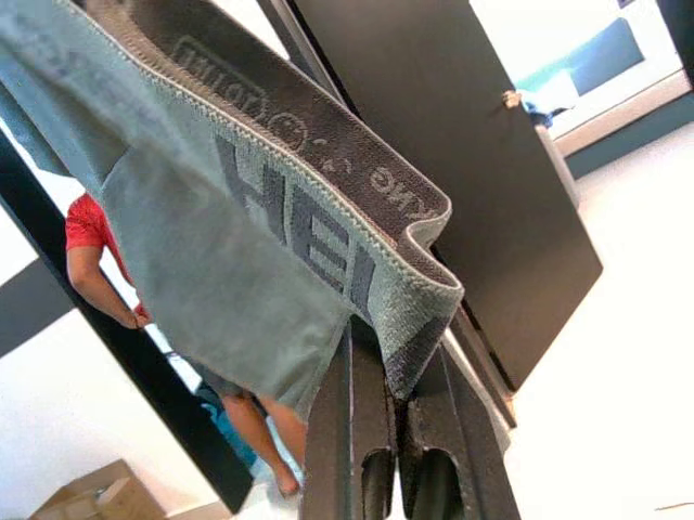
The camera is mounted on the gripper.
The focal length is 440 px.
Camera distance of the point at 376,270, in cm? Use a full sentence.
From the lens, the point at 376,270 is about 7 cm away.
How far is the point at 455,291 away from the point at 458,471, in cm? Use a full sentence.
From the point at 455,291 to the point at 458,471 it is 3 cm.
Judge whether the point at 367,356 lies more than 4 cm away from the camera. (yes/no)
yes
What is the depth value of the point at 455,291, in cm? Use a full sentence.
The range from the camera to the point at 455,291 is 8 cm.
Note to self: check how much farther the point at 221,40 is from the camera than the point at 471,410. Answer in cm. Use a full sentence.
The additional distance from the camera to the point at 221,40, beyond the point at 471,410, is 3 cm.
